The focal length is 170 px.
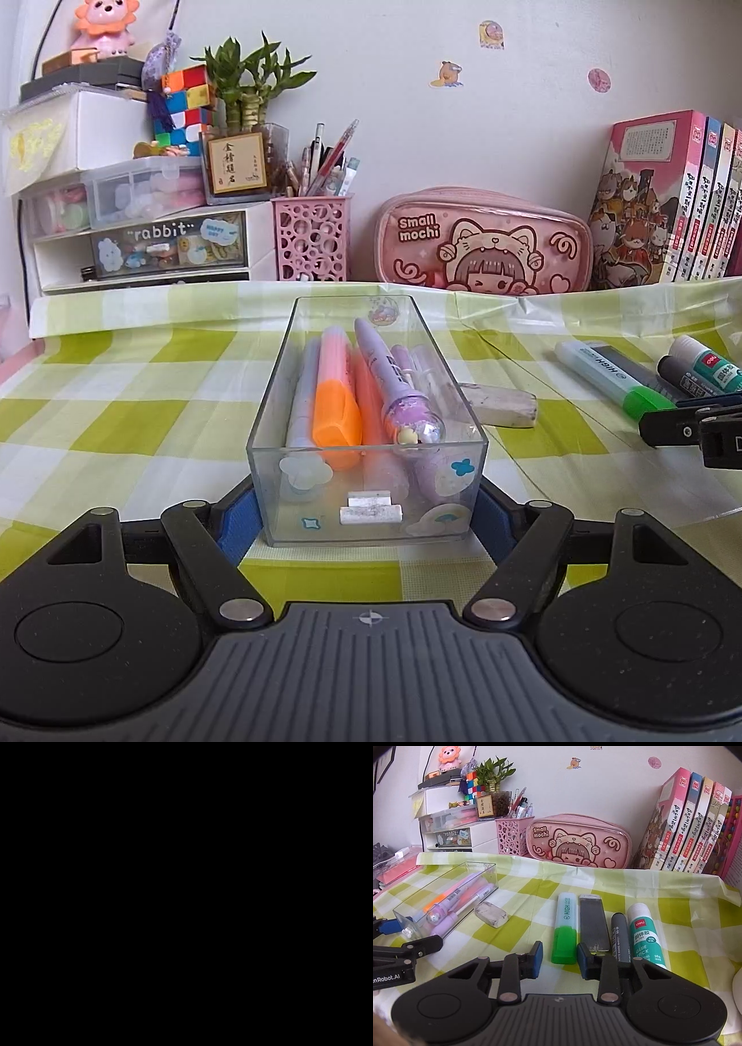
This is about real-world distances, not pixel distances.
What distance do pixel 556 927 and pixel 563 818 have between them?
236 millimetres

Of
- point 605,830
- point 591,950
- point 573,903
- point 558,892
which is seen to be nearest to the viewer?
point 591,950

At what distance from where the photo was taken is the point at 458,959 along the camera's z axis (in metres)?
0.151

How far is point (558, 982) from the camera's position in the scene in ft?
0.460

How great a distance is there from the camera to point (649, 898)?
0.825 ft

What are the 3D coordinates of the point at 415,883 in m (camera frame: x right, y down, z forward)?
(-0.345, -0.056, 0.304)

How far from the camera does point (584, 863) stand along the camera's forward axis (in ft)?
1.126

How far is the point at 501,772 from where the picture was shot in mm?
321

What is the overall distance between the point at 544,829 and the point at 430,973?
0.321 metres

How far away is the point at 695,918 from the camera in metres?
0.201

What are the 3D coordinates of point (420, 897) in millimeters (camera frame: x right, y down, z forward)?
(-262, -16, 248)

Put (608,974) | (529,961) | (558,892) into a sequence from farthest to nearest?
(558,892) > (529,961) > (608,974)

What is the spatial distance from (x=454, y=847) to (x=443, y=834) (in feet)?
0.185

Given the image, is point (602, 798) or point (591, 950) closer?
point (591, 950)

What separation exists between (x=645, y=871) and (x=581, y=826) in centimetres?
15.3

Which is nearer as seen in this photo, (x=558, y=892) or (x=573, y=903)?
(x=573, y=903)

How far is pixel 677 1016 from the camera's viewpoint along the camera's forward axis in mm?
39

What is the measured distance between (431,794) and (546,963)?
0.463 metres

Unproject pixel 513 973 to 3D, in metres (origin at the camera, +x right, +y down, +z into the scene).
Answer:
(-0.020, 0.030, 0.072)

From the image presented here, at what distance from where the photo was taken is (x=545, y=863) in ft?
1.048

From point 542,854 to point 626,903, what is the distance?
0.697 ft

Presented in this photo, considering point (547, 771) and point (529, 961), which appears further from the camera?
point (547, 771)

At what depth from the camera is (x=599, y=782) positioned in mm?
315
